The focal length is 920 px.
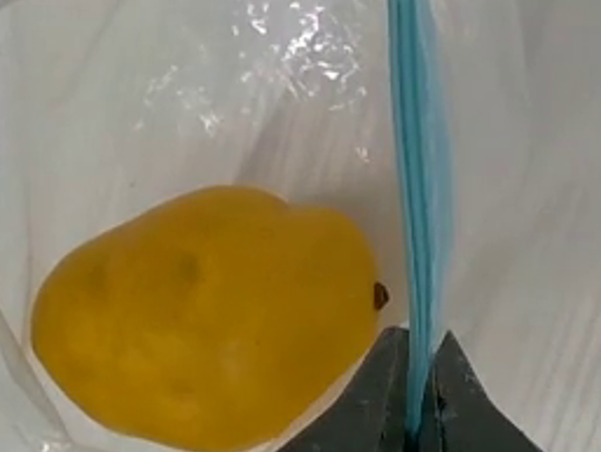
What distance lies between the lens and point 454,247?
0.245m

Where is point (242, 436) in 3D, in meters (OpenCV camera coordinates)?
(-0.013, 0.049, 0.219)

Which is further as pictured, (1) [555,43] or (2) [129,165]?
(2) [129,165]

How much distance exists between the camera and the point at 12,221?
318mm

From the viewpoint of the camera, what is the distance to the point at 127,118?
0.959 feet

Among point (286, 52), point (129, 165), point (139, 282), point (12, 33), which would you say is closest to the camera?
point (139, 282)

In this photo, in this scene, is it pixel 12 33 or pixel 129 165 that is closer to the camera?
pixel 129 165

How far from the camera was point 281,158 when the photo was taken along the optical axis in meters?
0.267

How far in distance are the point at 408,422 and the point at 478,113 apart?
5.89 inches

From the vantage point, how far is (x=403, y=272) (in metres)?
0.248

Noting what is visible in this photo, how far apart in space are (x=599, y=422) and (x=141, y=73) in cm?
16.9

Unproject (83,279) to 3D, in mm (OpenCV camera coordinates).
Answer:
(-52, 13, 231)

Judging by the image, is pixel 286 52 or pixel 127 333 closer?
pixel 127 333

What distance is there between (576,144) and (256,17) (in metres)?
0.100

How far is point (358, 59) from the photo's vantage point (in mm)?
253

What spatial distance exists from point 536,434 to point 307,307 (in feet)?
0.242

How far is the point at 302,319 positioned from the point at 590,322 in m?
0.075

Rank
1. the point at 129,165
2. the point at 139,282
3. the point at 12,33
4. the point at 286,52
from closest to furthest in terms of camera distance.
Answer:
the point at 139,282
the point at 286,52
the point at 129,165
the point at 12,33

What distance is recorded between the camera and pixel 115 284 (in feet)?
0.736

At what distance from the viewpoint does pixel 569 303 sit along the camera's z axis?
0.757ft

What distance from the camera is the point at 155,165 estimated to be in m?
0.288

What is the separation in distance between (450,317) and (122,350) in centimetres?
8.5

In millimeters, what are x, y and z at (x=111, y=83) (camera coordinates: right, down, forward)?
(-57, -44, 295)
